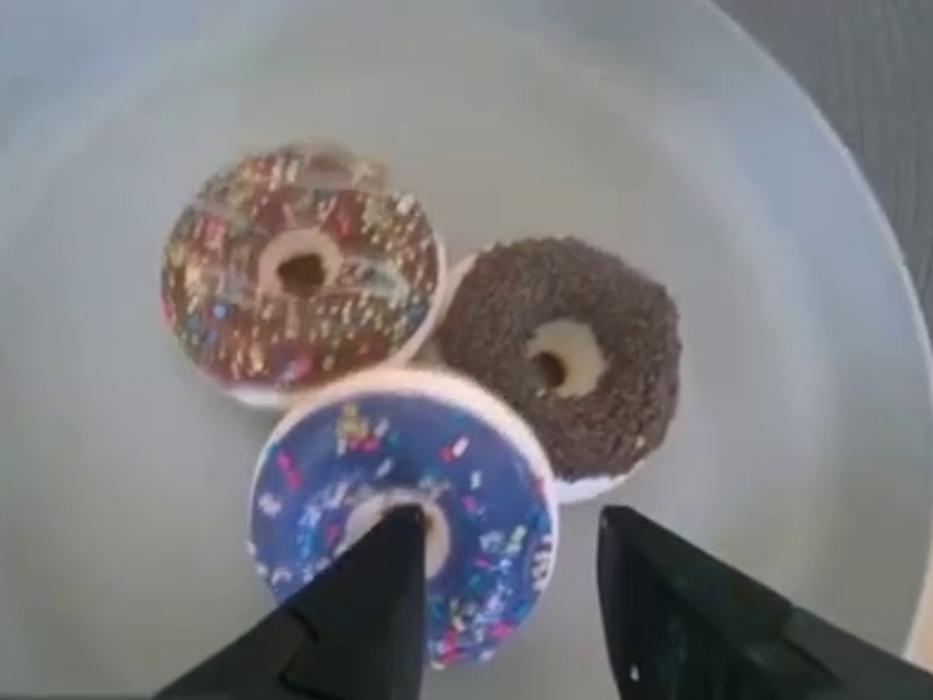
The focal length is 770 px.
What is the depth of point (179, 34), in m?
0.153
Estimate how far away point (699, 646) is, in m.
0.072
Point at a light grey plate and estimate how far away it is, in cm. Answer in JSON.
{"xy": [17, 454], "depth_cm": 13.3}
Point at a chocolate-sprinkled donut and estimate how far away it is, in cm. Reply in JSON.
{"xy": [556, 333], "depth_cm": 13.4}
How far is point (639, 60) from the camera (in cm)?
17.0
